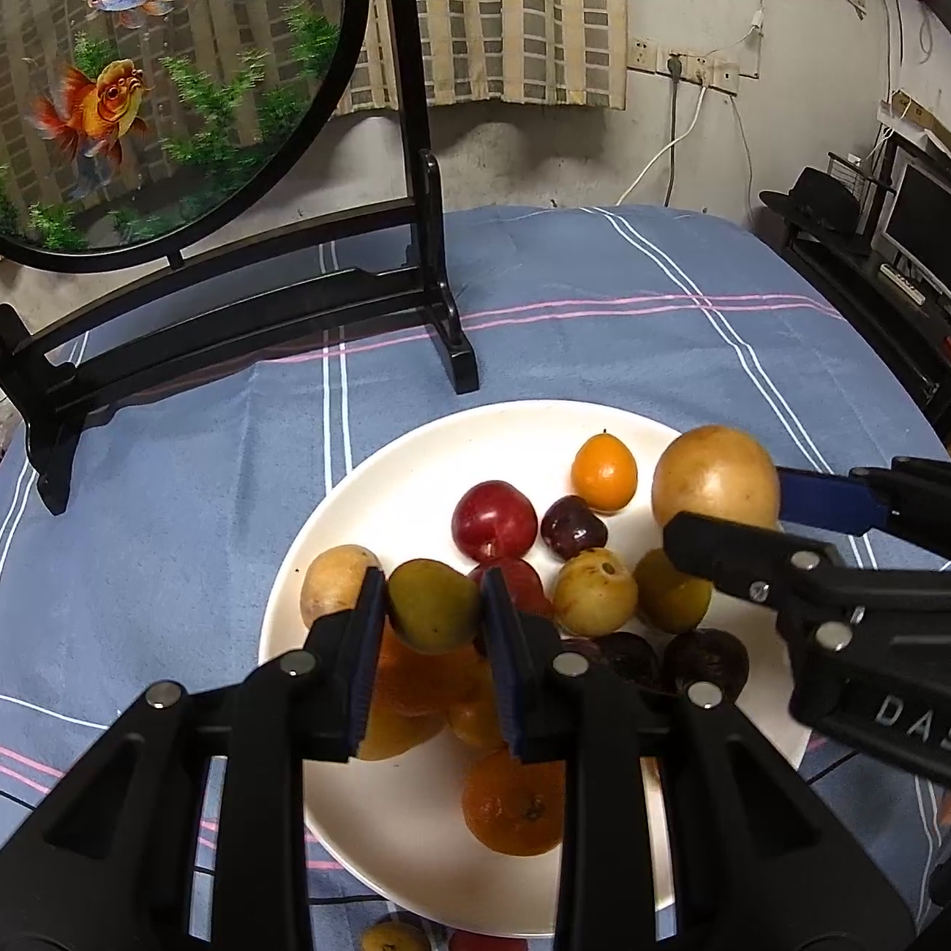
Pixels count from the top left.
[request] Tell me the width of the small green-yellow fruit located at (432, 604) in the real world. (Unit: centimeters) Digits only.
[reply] 2.3
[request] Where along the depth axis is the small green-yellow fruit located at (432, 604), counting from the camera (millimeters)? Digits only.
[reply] 110
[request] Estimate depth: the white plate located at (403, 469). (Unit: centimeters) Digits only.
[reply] 22.9
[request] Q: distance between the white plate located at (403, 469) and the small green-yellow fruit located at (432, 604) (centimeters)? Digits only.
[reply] 12.5
